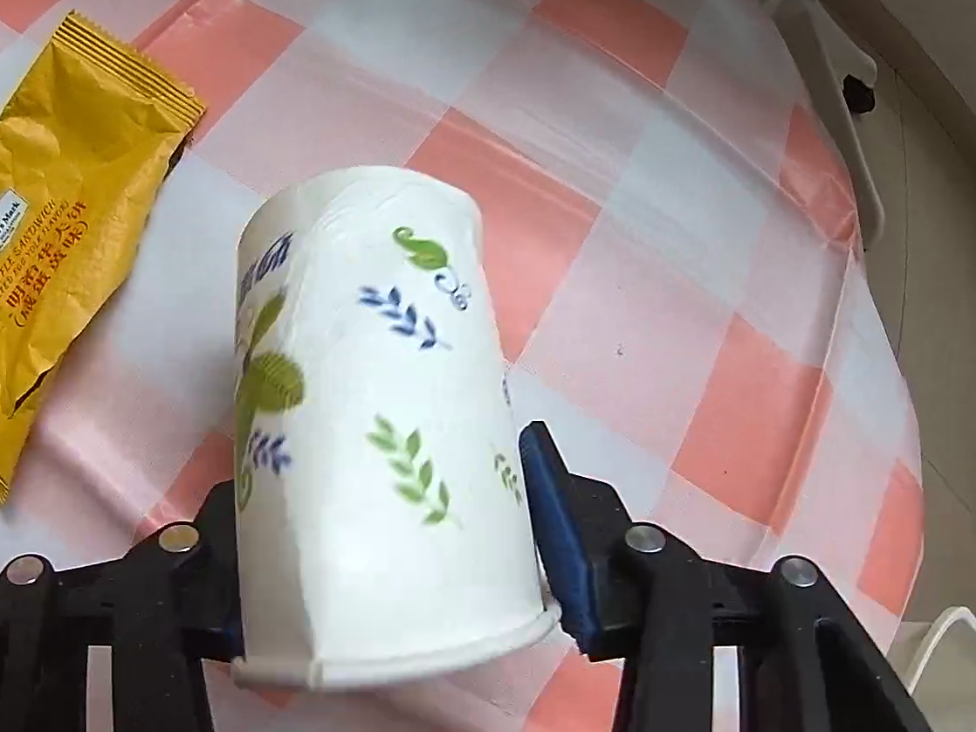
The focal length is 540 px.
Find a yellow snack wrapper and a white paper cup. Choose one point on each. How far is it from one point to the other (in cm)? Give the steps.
Yellow snack wrapper: pixel (30, 240), depth ~ 12.6 cm
White paper cup: pixel (383, 528), depth ~ 6.6 cm
Gap in the image plane ~ 11.7 cm
Depth gap = 12.6 - 6.6 = 6.0 cm
Total distance = sqrt(gap in the image plane**2 + depth gap**2) = sqrt(11.7**2 + 6.0**2) = 13.1 cm
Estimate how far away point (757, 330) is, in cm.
15.3
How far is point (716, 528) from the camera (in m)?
0.13
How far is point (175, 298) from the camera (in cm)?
13.5
